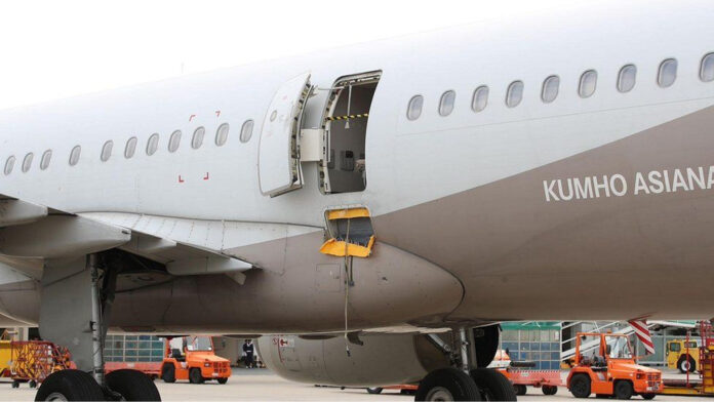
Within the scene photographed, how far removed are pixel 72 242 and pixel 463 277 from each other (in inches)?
165

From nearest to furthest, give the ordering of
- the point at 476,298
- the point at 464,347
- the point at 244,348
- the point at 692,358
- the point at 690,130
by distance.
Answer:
the point at 690,130
the point at 476,298
the point at 464,347
the point at 692,358
the point at 244,348

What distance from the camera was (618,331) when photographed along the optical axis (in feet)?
165

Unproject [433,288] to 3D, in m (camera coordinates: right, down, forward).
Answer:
(0.80, 0.91, 11.40)

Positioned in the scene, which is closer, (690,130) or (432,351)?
(690,130)

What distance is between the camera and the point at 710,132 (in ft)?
30.3

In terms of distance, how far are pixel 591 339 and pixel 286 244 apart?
34.2 meters

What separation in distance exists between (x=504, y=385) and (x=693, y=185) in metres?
5.40

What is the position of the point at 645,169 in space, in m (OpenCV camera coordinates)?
(2.53, -0.27, 9.60)

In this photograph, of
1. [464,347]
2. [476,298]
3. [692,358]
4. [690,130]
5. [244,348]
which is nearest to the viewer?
[690,130]

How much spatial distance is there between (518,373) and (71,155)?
20032 millimetres

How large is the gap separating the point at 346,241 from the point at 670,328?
154 ft

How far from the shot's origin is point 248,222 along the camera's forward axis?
12414 millimetres

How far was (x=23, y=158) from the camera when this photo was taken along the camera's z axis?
15180 mm

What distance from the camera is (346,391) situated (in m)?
33.3

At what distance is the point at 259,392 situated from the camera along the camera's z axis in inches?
1202

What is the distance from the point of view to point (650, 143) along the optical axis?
9.55m

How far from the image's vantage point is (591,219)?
10.1 m

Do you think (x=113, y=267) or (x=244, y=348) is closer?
(x=113, y=267)

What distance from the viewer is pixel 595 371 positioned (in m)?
30.2

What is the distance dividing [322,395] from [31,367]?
389 inches

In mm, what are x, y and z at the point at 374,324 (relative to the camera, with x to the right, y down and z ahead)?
(197, 1358, 12039)

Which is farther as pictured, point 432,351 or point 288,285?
point 432,351
